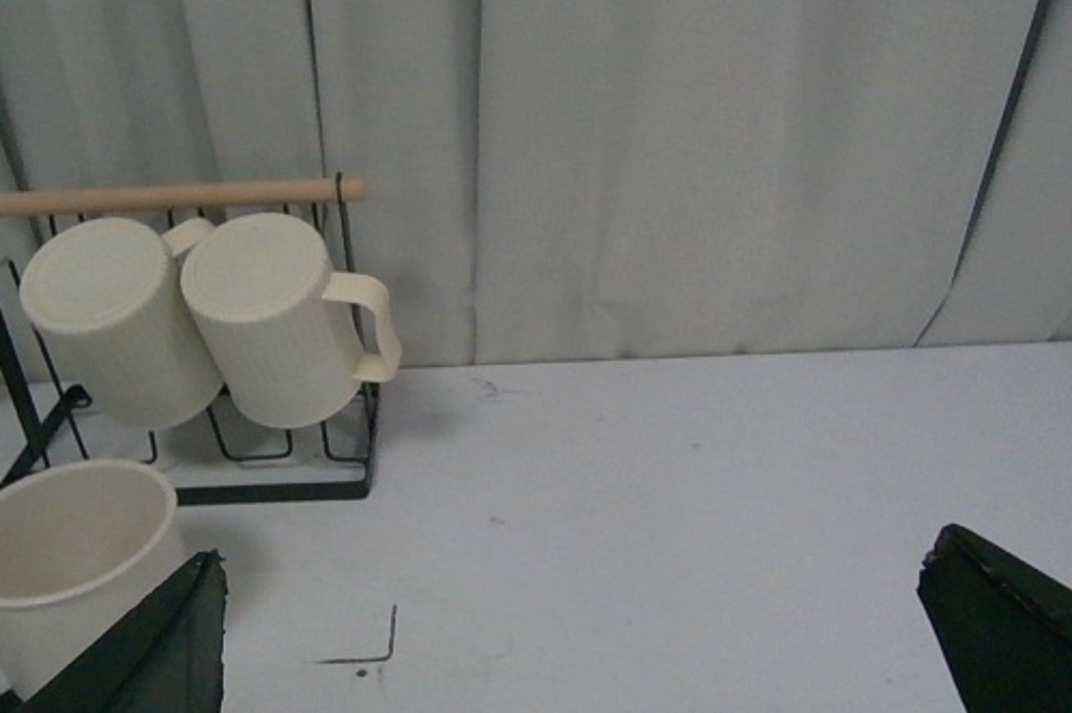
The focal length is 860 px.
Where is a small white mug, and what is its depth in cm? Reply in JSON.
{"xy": [99, 288], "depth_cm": 42.3}
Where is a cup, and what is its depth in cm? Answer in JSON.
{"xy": [63, 553], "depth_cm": 41.6}
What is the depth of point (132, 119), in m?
0.52
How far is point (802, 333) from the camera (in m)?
0.64
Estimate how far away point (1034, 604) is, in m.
0.08
